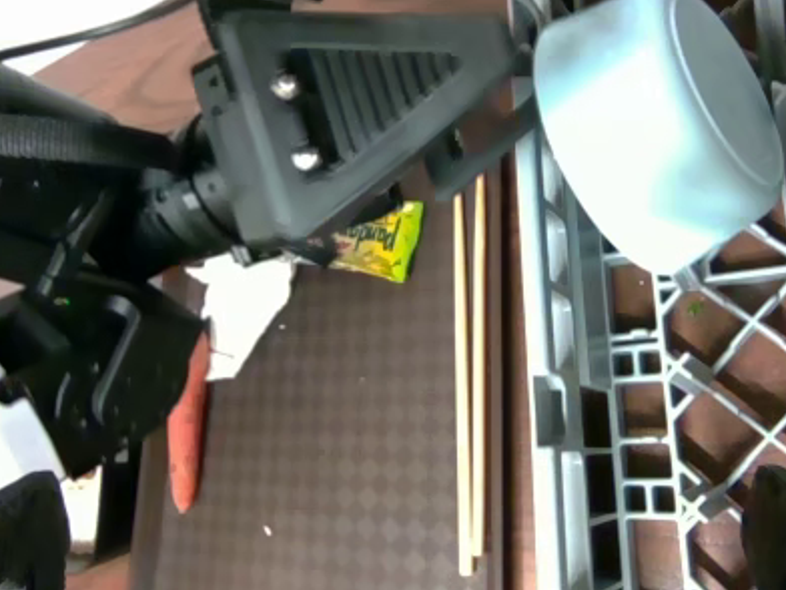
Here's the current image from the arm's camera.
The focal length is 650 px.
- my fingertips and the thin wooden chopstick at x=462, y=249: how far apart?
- That's about 325 mm.
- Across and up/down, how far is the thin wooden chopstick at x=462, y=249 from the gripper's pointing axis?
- Move 29 mm to the right and 80 mm down.
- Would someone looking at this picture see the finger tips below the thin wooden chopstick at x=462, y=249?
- Yes.
